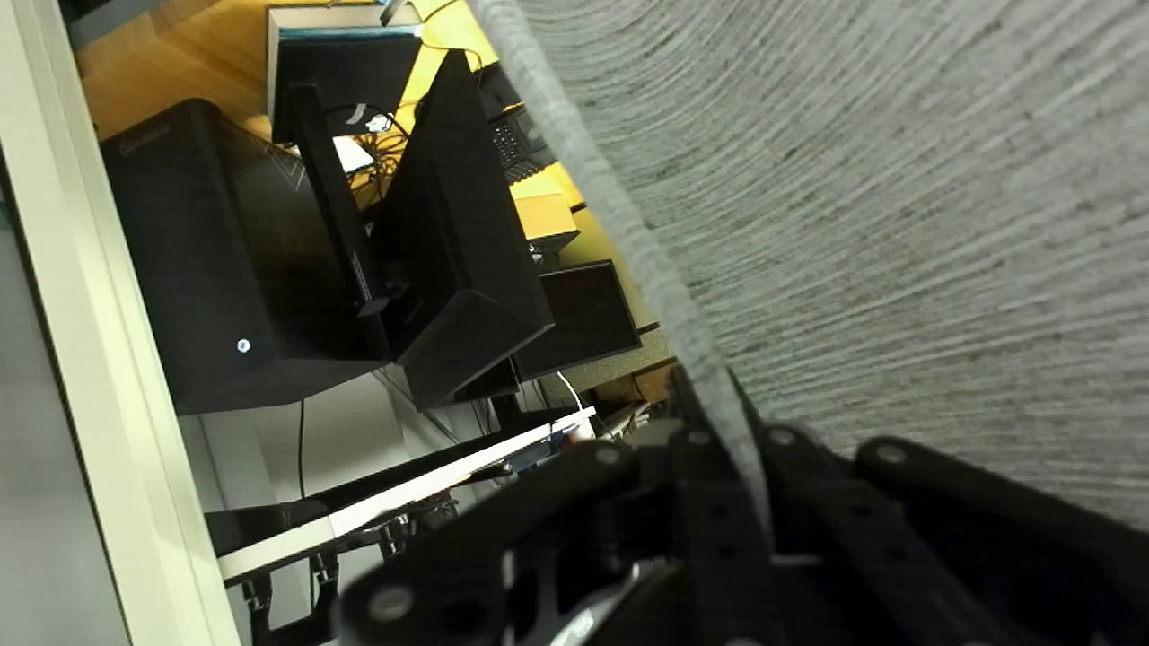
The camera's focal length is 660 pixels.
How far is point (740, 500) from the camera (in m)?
0.100
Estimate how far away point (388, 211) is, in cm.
107.0
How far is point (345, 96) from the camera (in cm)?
108.5
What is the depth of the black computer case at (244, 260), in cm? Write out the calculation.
Physical size ~ 53.0 cm
Endpoints: (195, 99), (289, 402)
Size in pixels = sqrt((289 - 195)**2 + (402 - 99)**2) = 317 px
Depth = focal length * physical size / size in pixels = 660 * 53.0 / 317 = 110.3 cm
